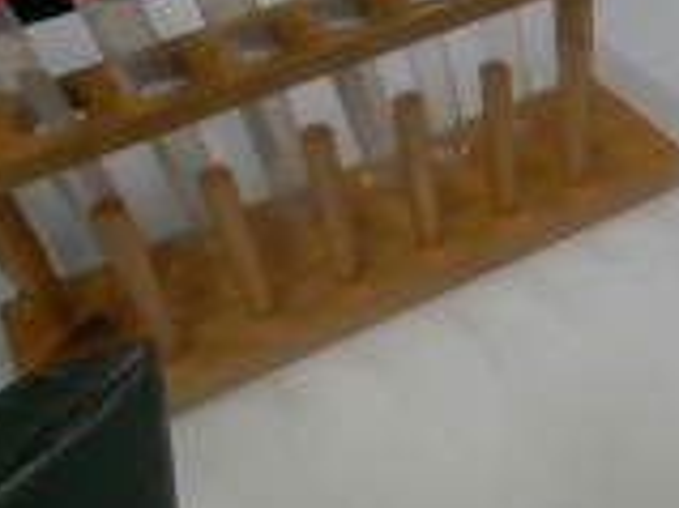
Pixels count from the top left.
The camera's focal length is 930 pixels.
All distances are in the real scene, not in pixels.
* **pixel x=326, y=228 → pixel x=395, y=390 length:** 5.5 cm
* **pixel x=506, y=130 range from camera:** 30.2 cm
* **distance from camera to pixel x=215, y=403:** 30.6 cm
